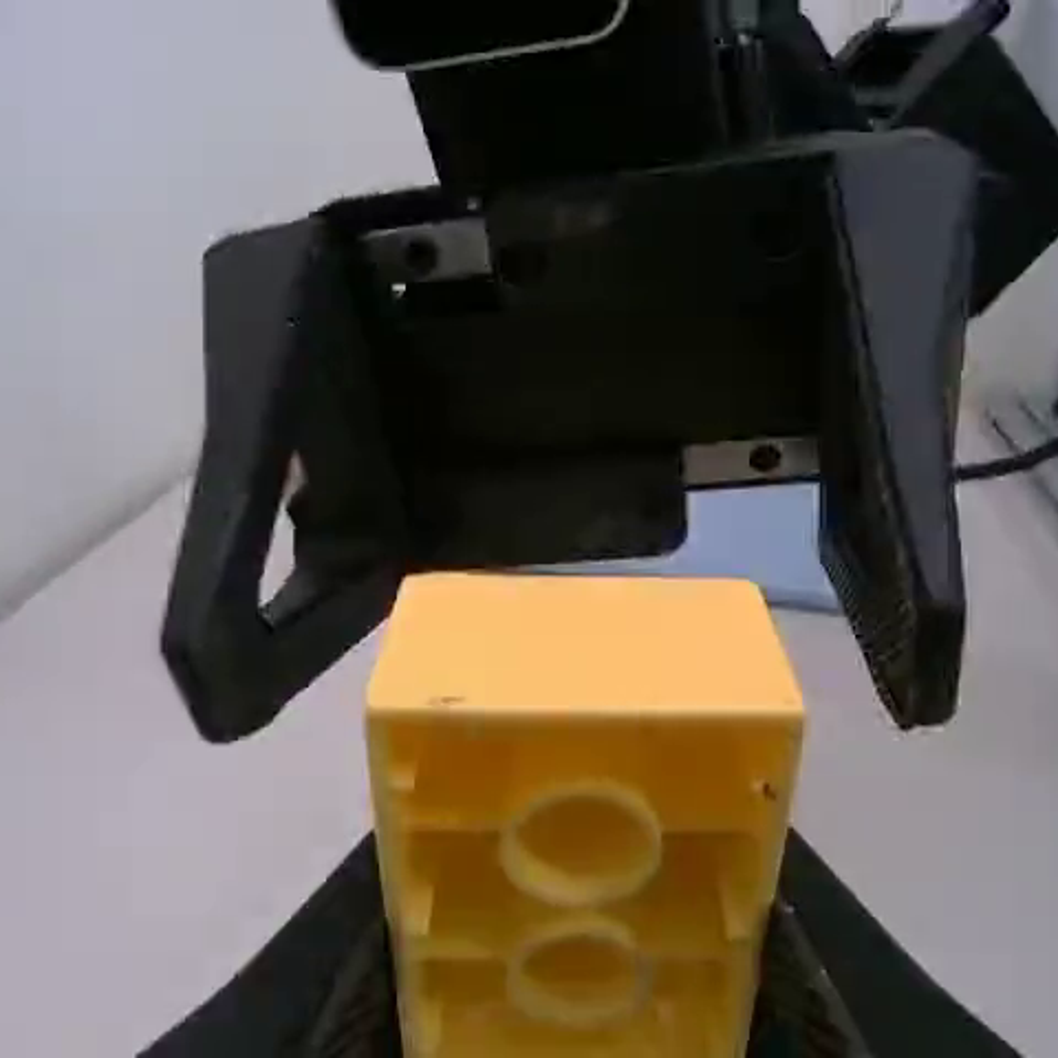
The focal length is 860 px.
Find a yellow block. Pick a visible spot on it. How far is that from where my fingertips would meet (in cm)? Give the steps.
Where the fingertips would meet: at (578, 849), depth ≈ 9.5 cm
Yellow block: at (583, 750), depth ≈ 6.5 cm
Ahead = object depth − fingertip depth = 6.5 − 9.5 = -3.0 cm
Right of the fingertips ≈ 0.0 cm
Down from the fingertips ≈ -1.8 cm
Distance = √(ahead² + right² + down²) = √((-3.0)² + 0.0² + (-1.8)²) = 3.5 cm
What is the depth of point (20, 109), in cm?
49.6
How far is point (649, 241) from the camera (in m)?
0.14
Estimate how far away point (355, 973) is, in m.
0.06
